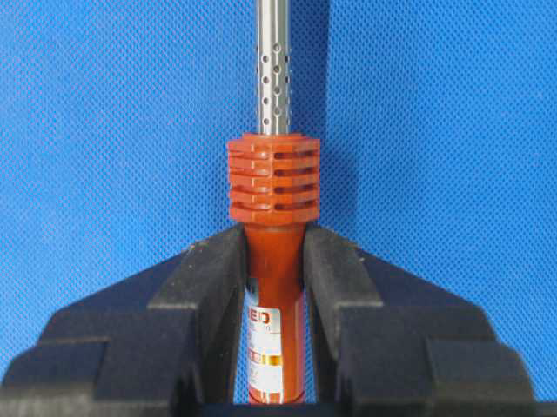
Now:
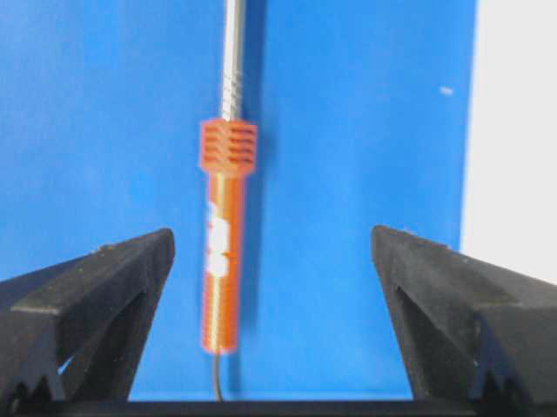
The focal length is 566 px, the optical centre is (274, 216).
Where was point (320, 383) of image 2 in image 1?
out of view
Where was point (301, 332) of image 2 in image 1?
out of view
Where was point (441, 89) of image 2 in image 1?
out of view
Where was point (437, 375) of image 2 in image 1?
on the gripper
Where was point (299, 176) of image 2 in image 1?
[379, 218]
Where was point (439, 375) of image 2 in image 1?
on the gripper
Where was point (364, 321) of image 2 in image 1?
out of view
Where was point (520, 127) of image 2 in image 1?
out of view
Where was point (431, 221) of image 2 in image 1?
out of view
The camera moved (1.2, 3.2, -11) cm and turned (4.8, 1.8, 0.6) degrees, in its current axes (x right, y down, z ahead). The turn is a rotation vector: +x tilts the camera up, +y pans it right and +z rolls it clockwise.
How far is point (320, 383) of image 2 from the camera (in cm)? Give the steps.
Match in image 1: out of view, so can't triangulate
Depth ≈ 26.9 cm
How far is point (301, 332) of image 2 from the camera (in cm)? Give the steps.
Match in image 1: out of view, so can't triangulate
Depth ≈ 26.6 cm
